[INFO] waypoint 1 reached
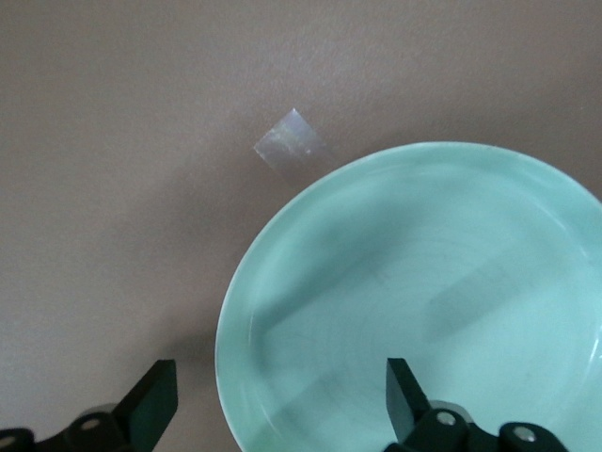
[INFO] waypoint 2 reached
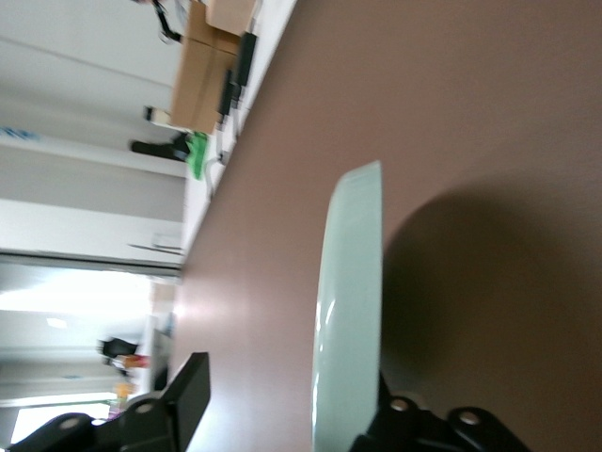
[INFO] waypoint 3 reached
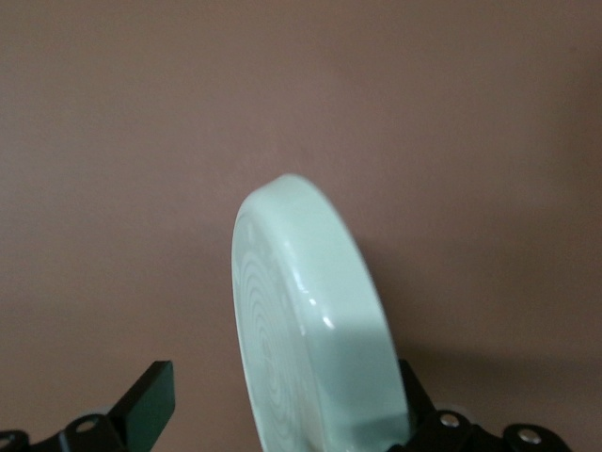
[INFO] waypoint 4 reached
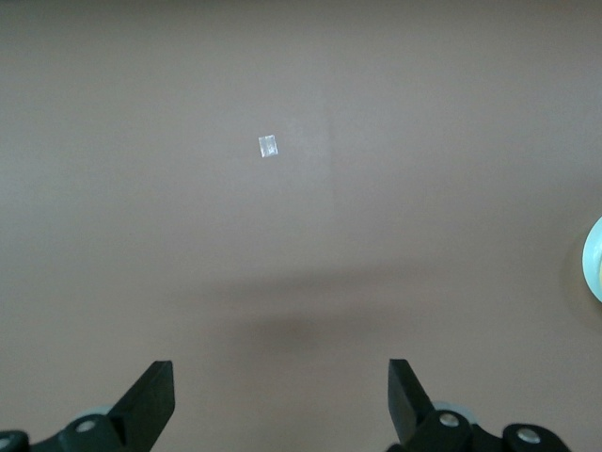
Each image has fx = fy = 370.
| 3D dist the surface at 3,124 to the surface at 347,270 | 56.4 centimeters. |
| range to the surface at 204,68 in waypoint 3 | 29.2 centimeters. |
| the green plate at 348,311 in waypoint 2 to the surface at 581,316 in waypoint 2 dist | 10.5 centimeters. |
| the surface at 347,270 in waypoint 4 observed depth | 56.6 centimeters. |
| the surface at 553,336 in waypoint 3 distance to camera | 25.2 centimeters. |
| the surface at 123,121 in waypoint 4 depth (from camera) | 54.1 centimeters. |
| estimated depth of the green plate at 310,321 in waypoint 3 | 10.9 centimeters. |
